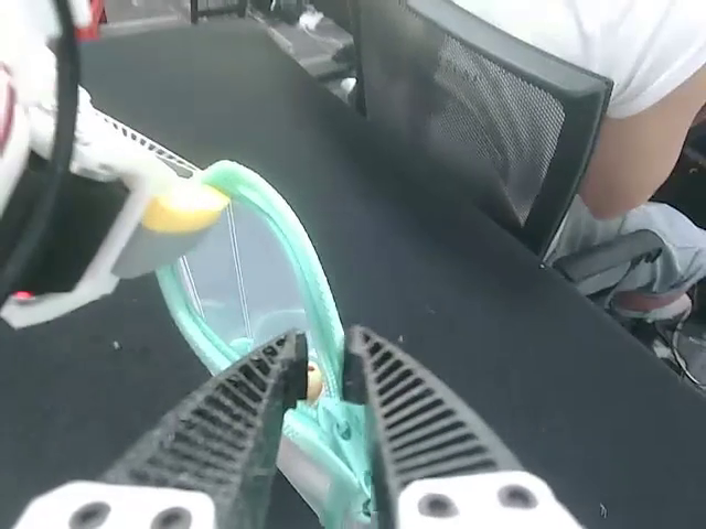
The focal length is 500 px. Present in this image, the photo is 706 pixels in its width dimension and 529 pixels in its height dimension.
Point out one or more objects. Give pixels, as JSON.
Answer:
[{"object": "pouch", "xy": [249, 281]}]

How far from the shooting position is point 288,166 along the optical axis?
49.9 centimetres

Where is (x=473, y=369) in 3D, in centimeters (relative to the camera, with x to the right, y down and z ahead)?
(10.0, 8.8, 39.6)

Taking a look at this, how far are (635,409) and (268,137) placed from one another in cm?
41.6

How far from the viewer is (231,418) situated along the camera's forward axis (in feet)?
0.318

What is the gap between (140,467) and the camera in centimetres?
8.3

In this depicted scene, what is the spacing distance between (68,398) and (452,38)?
0.458m

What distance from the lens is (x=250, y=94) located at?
558mm

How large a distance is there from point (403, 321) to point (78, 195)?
32.4 centimetres

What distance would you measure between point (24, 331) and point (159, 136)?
22.6cm

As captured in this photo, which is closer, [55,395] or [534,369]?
[55,395]

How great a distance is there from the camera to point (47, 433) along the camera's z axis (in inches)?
12.01

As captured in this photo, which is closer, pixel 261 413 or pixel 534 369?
pixel 261 413

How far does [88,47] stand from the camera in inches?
21.59

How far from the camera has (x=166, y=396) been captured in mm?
332

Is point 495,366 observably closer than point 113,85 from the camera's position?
Yes

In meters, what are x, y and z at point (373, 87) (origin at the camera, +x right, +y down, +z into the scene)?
(0.036, -0.231, 0.678)

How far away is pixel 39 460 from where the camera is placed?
295 mm
